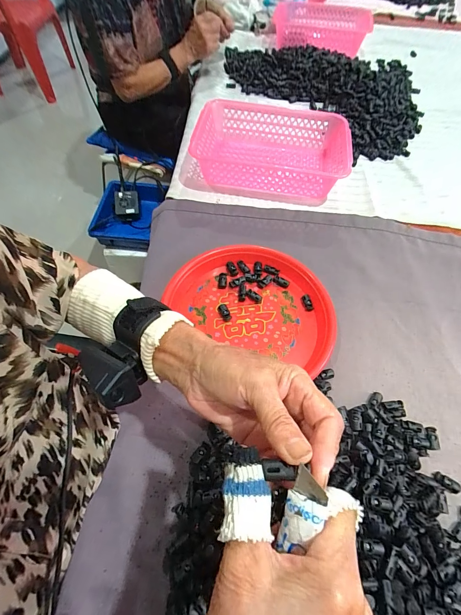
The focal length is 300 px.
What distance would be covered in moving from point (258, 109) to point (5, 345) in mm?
682

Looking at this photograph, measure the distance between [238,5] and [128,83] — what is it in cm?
58.7

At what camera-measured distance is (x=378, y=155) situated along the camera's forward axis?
717 millimetres

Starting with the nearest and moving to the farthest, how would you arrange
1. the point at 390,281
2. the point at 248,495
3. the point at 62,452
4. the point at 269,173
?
the point at 248,495 → the point at 62,452 → the point at 390,281 → the point at 269,173

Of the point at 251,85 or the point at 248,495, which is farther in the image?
the point at 251,85

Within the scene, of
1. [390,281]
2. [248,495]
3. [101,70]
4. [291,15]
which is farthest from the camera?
[291,15]

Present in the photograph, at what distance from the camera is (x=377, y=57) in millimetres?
1023

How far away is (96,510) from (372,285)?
1.679 feet

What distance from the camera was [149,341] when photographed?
0.811 feet

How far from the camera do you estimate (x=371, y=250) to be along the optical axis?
0.557 meters

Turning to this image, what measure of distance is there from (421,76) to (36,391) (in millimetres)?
1267

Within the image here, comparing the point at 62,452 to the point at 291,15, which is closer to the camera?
the point at 62,452

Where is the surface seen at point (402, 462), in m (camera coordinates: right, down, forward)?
(0.204, 0.185, 0.360)

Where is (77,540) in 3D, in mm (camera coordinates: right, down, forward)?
(-165, 250, 325)

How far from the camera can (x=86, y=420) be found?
0.366 m

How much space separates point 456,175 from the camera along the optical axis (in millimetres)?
693

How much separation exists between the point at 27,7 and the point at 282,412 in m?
2.050

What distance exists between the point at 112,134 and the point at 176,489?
1114 millimetres

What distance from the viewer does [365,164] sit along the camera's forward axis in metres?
0.696

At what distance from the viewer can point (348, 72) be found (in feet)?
2.648

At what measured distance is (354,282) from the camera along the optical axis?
527 mm

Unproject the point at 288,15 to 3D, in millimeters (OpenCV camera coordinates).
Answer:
(194, -983, 1017)

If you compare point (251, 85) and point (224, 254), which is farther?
point (251, 85)
